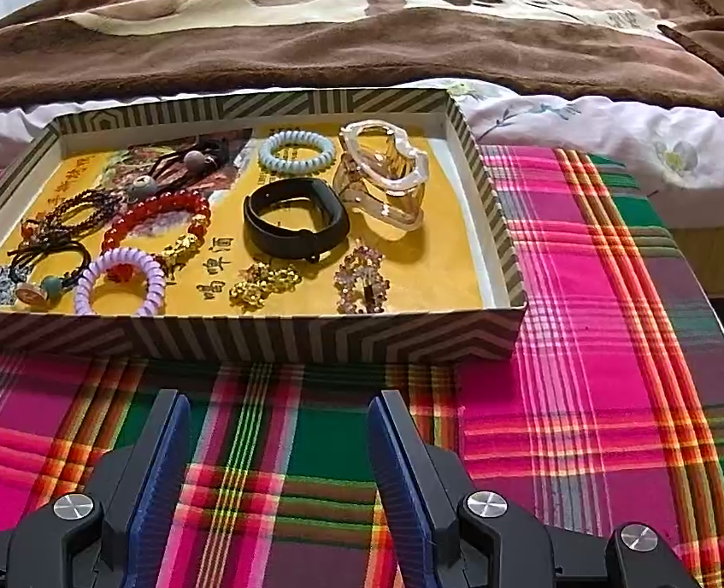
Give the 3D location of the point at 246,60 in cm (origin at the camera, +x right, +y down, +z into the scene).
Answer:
(-14.3, -30.5, 62.7)

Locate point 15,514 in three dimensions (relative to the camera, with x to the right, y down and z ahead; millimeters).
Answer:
(-142, 97, 173)

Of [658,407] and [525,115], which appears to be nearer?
[658,407]

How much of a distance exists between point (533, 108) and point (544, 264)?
32.4 centimetres

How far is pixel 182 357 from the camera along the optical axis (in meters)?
0.234

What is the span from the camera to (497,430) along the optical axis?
0.214 m

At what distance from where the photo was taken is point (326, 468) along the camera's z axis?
20.1 centimetres

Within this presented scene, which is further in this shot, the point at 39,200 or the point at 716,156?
the point at 716,156

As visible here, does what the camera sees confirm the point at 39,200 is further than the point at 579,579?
Yes

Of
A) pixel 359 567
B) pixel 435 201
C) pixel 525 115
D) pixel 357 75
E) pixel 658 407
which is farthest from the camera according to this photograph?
pixel 357 75

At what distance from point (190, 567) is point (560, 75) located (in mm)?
716

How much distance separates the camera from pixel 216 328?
0.217 meters

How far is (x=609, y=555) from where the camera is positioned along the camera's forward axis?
0.237ft

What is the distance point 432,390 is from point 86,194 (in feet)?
0.868

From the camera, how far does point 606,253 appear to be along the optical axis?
0.295 meters

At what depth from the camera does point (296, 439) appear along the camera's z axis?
21.0 cm

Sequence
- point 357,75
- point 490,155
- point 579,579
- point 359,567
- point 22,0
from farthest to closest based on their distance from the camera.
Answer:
point 22,0 > point 357,75 > point 490,155 > point 359,567 > point 579,579

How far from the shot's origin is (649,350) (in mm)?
241

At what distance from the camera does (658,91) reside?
622 millimetres

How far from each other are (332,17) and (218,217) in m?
0.619

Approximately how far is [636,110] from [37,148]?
652 mm

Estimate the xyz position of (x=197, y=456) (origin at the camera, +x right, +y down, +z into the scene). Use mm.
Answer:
(-66, 68, 203)

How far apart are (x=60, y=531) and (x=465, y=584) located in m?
0.062
